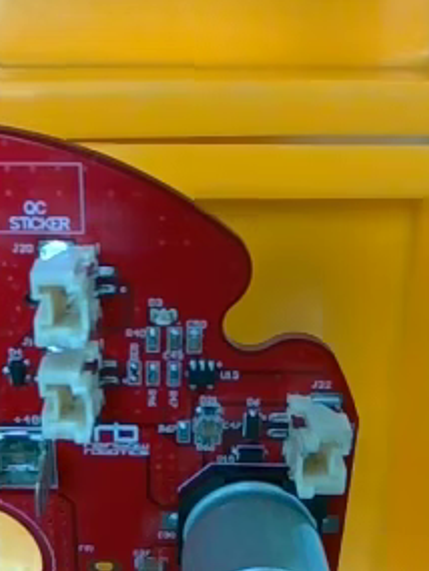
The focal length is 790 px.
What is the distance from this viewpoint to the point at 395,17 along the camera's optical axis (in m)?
0.282

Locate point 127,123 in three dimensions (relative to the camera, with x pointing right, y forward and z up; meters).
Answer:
(-0.023, 0.211, 0.043)

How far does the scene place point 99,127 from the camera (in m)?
0.210

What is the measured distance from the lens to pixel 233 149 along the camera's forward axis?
0.218 metres

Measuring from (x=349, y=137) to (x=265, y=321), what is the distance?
95 mm

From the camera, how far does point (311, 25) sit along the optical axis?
0.277 meters

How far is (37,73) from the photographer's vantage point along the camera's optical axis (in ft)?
0.793

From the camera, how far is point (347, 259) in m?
0.300

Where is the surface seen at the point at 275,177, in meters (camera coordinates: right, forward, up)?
(0.016, 0.221, 0.030)

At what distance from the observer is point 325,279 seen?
30.1cm

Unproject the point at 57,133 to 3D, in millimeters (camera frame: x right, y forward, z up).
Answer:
(-42, 210, 41)

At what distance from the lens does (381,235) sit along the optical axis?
0.985ft

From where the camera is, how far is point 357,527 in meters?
0.333
